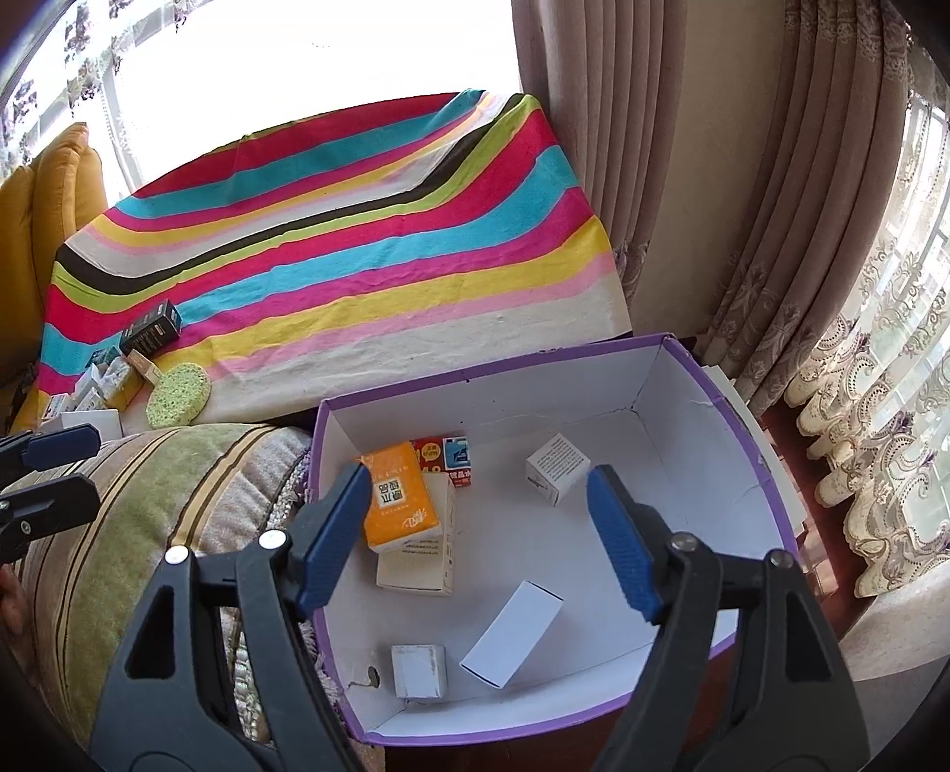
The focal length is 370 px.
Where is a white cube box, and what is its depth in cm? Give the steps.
Pixel: (556, 468)
Opposite edges: (537, 450), (574, 486)
Span in pixels = √((574 − 537)² + (486 − 450)²) = 52 px
Physical span ≈ 4.4 cm
Distance from the camera = focal length × physical span / span in pixels = 370 × 4.4 / 52 = 31.3 cm
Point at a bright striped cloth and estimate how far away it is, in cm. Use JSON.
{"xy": [357, 279], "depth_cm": 36.5}
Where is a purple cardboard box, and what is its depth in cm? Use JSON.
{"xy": [765, 476], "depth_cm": 20.0}
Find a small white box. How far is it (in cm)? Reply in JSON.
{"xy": [419, 672], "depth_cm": 18.9}
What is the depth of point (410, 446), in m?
0.273
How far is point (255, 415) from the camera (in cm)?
25.7
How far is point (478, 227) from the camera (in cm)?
42.2
